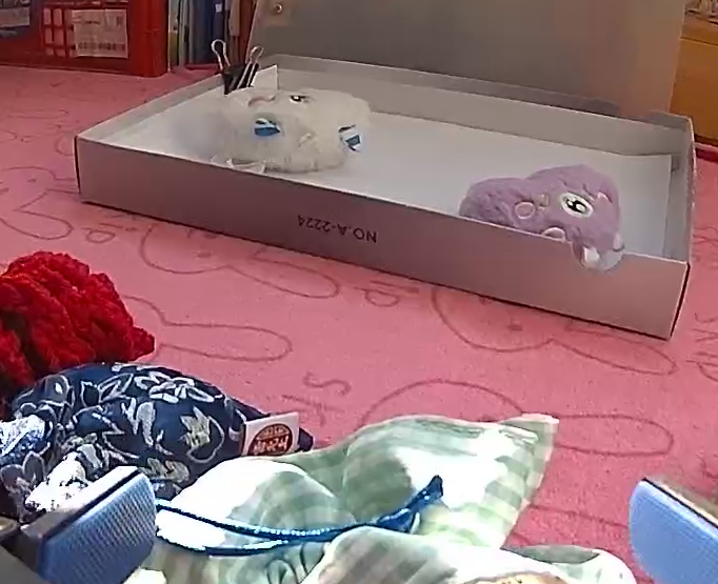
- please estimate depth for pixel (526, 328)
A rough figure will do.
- 31 centimetres from the camera.
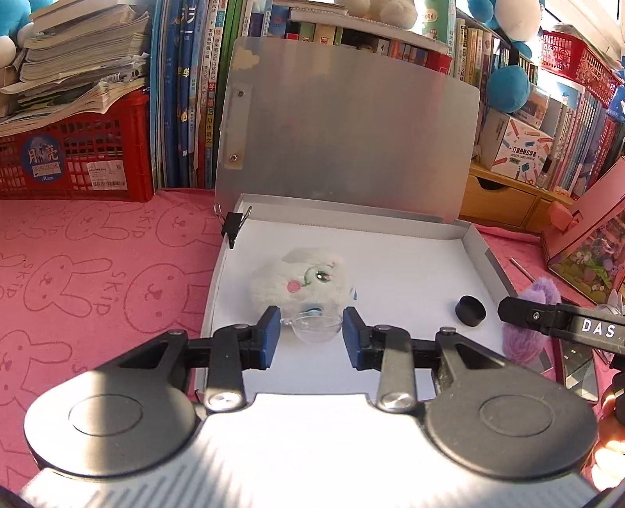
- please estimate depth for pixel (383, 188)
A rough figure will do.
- 36 centimetres from the camera.
